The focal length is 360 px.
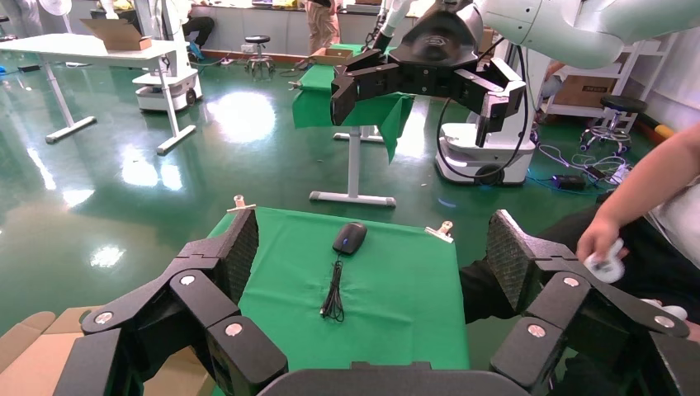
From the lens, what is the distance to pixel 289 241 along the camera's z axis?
85.1 centimetres

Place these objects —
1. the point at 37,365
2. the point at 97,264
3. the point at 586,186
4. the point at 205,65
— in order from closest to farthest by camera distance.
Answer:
the point at 37,365 < the point at 97,264 < the point at 586,186 < the point at 205,65

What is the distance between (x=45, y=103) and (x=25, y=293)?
299.2 cm

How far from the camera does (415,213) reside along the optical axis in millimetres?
2296

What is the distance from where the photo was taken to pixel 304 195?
2518 mm

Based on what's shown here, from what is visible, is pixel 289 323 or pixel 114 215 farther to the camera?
pixel 114 215

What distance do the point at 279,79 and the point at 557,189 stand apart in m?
3.632

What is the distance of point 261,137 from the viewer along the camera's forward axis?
3277 mm

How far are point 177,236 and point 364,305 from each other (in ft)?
5.768

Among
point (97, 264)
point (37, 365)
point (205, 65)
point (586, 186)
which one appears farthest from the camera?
point (205, 65)

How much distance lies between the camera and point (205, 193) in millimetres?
2505

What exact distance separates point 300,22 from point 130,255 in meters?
4.259

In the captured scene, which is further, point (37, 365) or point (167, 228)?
point (167, 228)

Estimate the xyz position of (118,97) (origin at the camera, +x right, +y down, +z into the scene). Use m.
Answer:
(-2.596, -1.170, 3.980)

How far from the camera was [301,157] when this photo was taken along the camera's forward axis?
298.7 cm

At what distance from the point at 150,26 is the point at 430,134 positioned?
2.673m

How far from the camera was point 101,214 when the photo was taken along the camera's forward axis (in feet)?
7.425

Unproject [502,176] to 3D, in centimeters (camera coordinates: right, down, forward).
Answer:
(107.3, -18.6, 253.8)

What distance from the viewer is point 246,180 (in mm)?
2661

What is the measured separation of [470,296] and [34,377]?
2.531 ft

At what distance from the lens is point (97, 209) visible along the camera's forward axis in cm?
230.4

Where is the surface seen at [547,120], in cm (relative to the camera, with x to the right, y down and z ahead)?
(206.4, -85.5, 374.2)

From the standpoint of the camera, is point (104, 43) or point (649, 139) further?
point (649, 139)
